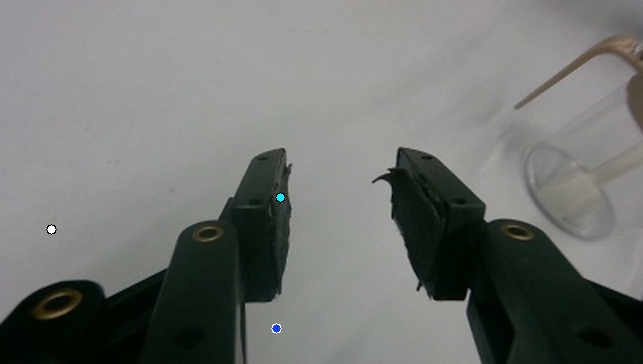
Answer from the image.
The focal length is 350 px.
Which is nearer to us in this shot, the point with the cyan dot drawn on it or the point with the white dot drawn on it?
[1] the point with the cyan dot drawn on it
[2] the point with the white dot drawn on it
1
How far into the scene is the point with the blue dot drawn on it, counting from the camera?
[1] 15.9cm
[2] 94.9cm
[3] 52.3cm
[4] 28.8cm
1
